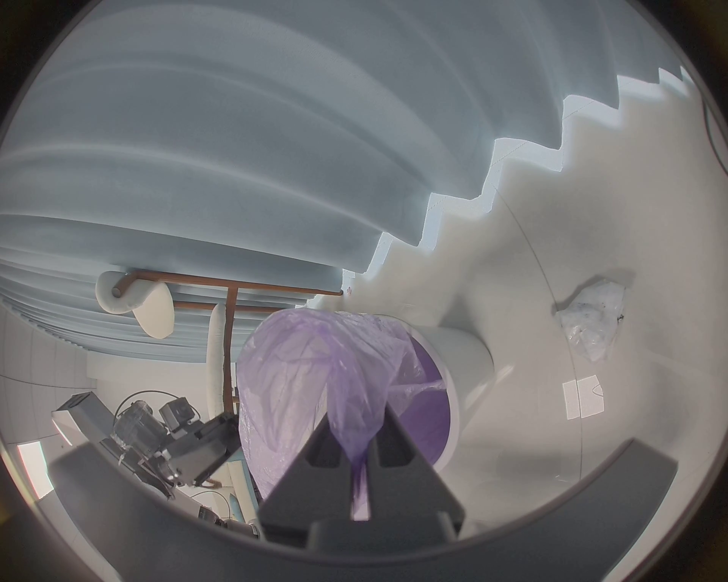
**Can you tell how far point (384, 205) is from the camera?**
38 centimeters from the camera.

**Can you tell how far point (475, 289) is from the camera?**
38 centimeters from the camera.

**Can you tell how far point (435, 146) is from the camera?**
24 centimeters from the camera.

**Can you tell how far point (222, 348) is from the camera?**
43 centimeters from the camera.

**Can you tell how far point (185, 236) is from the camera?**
31 centimeters from the camera.

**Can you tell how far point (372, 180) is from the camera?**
34 centimeters from the camera.

